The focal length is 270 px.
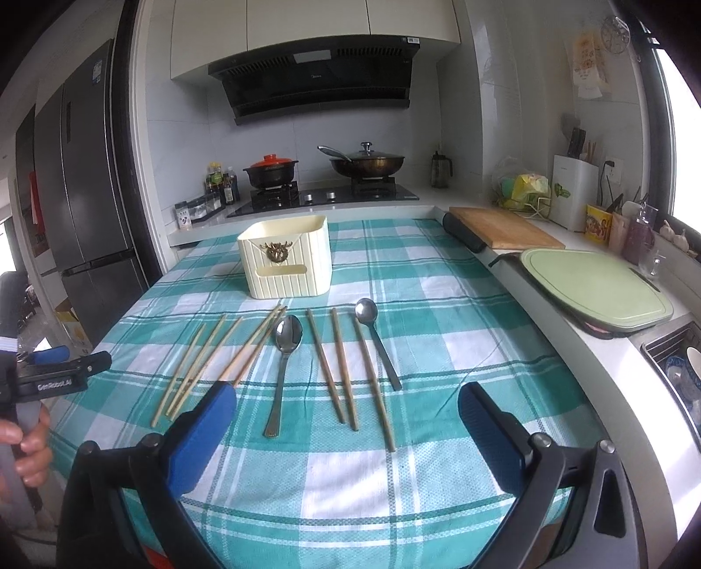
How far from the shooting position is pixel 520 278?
39.5cm

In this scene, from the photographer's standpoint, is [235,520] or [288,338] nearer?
[235,520]

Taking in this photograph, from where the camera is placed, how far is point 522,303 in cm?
39.6

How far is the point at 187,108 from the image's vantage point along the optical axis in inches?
34.99

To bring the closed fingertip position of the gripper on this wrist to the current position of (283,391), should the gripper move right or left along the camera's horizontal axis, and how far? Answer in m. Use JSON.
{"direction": "left", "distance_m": 0.079}

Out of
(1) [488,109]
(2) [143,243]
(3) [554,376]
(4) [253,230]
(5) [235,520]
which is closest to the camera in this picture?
(5) [235,520]

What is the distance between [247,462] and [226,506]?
56 millimetres

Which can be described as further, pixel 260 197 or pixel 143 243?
pixel 260 197

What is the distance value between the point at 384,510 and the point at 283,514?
3.54 inches

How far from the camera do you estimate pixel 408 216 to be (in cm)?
88.0

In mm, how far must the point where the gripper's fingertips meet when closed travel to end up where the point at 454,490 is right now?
179

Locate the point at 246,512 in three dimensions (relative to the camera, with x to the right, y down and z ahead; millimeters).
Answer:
(-93, 194, 180)

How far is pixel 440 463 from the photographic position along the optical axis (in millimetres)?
218

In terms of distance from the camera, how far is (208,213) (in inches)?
41.78

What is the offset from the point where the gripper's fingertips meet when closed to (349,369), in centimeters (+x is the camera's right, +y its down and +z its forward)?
(0.4, 5.1, 21.8)

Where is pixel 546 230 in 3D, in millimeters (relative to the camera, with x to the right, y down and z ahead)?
(609, -222, 630)

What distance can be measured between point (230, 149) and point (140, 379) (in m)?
1.365

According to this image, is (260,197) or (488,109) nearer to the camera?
(488,109)

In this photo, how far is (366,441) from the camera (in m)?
0.252

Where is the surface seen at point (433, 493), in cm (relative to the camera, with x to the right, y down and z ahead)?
(7.9, 17.4, 19.1)

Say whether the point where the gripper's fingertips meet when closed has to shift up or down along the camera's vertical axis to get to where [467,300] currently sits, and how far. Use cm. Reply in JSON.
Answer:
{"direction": "up", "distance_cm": 4.0}

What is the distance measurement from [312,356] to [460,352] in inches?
8.22

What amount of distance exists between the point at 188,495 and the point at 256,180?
1.154m

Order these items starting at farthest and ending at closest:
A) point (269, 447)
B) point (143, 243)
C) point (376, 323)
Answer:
1. point (143, 243)
2. point (376, 323)
3. point (269, 447)

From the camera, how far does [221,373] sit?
348 millimetres

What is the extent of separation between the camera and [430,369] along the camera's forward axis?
1.083 feet

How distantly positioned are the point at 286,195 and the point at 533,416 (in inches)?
45.25
